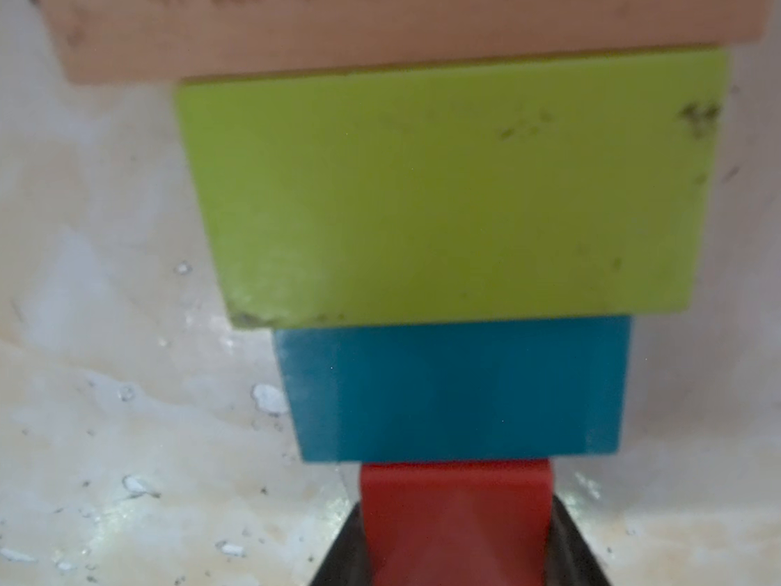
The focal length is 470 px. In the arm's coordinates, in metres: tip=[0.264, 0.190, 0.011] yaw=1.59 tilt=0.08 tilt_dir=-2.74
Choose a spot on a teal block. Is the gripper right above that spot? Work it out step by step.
Teal block: pixel (453, 390)
Where the gripper would land: (458, 527)
Gap right in the picture ≈ -0.001 m
Gap up in the picture ≈ 0.042 m
Picture right, in the arm's axes = (cos(yaw), sin(yaw)) = (cos(1.59), sin(1.59)) = (-0.019, 1.000)
Picture up, in the arm's axes = (-sin(yaw), cos(yaw)) = (-1.000, -0.019)
Move = gap right * picture right + gap up * picture up = -0.001 * (-0.019, 1.000) + 0.042 * (-1.000, -0.019) = (-0.042, -0.002) m
Target = tip + move = (0.264, 0.190) + (-0.042, -0.002) = (0.222, 0.188) m
Length of the move = sqrt((-0.042)^2 + (-0.002)^2) = 0.042 m
Lined up (within 0.02 m)? 0.042 >= 0.02, so no
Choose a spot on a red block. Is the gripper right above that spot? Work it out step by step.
Red block: pixel (456, 542)
Where the gripper would land: (458, 527)
Gap right in the picture ≈ -0.001 m
Gap up in the picture ≈ 0.014 m, ignoring height (the point only appears below the landing spot because of the viewpoint)
Picture right, in the arm's axes = (cos(yaw), sin(yaw)) = (cos(1.59), sin(1.59)) = (-0.019, 1.000)
Picture up, in the arm's axes = (-sin(yaw), cos(yaw)) = (-1.000, -0.019)
Move = gap right * picture right + gap up * picture up = -0.001 * (-0.019, 1.000) + 0.014 * (-1.000, -0.019) = (-0.014, -0.001) m
Target = tip + move = (0.264, 0.190) + (-0.014, -0.001) = (0.250, 0.189) m
Length of the move = sqrt((-0.014)^2 + (-0.001)^2) = 0.014 m
Lined up (within 0.02 m)? 0.014 < 0.02, so yes
